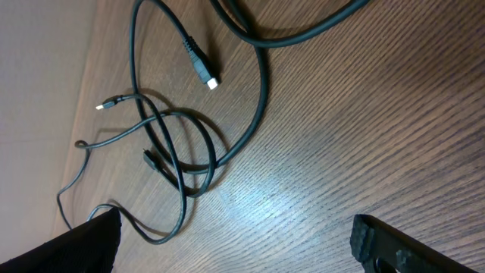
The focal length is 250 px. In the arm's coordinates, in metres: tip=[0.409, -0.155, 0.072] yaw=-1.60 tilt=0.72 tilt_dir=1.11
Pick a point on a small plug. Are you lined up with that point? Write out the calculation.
Small plug: pixel (204, 69)
Spot straight below the gripper: (320, 175)
Error right in the picture ≈ -0.096 m
Error up in the picture ≈ 0.072 m
Picture right, in the arm's axes = (cos(yaw), sin(yaw)) = (cos(-1.60), sin(-1.60)) = (-0.029, -1.000)
Picture up, in the arm's axes = (-sin(yaw), cos(yaw)) = (1.000, -0.029)
Move = error right × picture right + error up × picture up = -0.096 × (-0.029, -1.000) + 0.072 × (1.000, -0.029) = (0.075, 0.094) m
Target = tip + move = (0.409, -0.155) + (0.075, 0.094) = (0.484, -0.061) m
Length of the move = √(0.075² + 0.094²) = 0.120 m
Lined up (within 0.02 m)? 0.120 ≥ 0.02, so no
